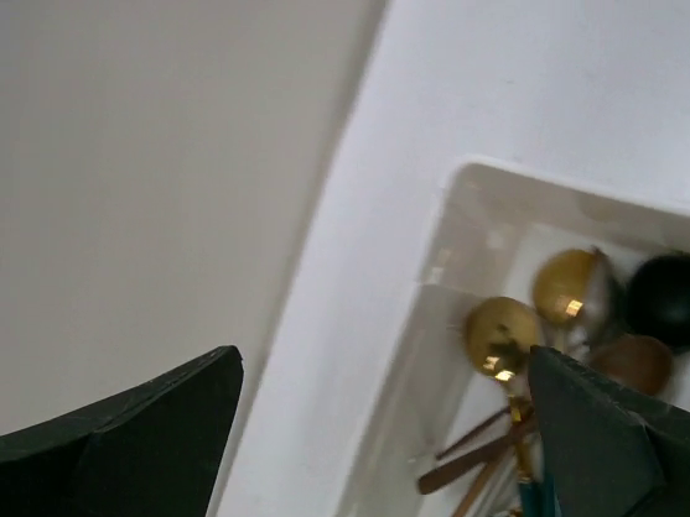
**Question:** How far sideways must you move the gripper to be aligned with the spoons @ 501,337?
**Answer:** Right: 2.3 inches

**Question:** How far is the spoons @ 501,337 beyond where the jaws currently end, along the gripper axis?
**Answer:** 2.4 inches

